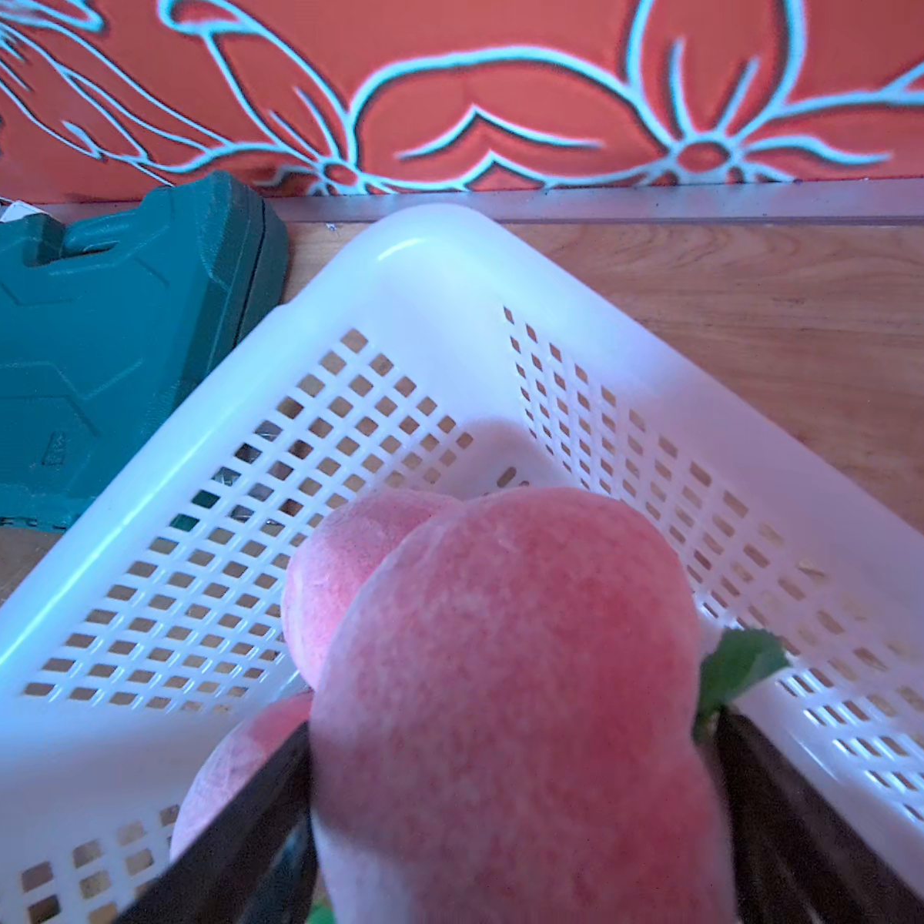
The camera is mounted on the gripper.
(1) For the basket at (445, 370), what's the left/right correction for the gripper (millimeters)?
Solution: left by 33 mm
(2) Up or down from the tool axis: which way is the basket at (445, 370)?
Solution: up
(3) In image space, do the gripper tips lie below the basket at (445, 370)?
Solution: yes
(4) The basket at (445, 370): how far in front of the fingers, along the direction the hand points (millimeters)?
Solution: 131 mm
